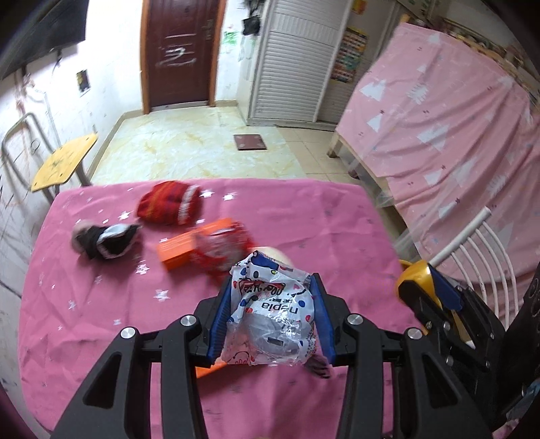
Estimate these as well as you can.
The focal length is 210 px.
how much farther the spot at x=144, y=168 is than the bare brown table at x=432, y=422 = bare brown table not visible
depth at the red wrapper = 189 mm
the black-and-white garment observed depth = 167 mm
